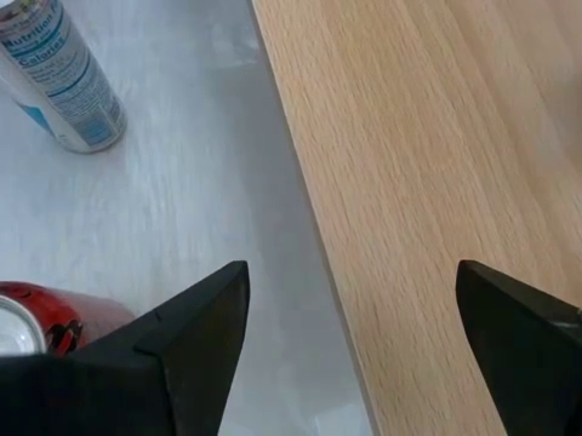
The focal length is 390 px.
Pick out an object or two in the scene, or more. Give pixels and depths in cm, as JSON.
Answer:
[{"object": "red can", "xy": [5, 321], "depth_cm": 15.3}]

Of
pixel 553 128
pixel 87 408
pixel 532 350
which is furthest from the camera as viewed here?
pixel 553 128

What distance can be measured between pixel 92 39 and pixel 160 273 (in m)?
0.197

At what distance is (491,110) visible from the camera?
17.4 centimetres

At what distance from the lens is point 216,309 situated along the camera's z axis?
3.08 inches

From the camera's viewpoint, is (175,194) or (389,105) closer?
(389,105)

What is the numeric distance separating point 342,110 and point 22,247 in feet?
0.798

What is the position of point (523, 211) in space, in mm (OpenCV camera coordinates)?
(101, -3, 164)

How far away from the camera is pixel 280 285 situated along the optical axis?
0.949 ft

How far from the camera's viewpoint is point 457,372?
144mm

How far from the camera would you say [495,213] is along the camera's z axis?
0.529ft

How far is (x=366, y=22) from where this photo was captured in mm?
177

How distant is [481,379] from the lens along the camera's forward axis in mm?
144

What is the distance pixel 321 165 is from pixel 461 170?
0.061 metres

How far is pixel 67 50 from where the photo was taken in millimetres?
211

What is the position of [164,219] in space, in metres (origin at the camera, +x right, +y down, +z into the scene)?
(-0.092, 0.001, 0.293)

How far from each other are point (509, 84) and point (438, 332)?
12.2 cm

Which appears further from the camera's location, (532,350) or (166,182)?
(166,182)
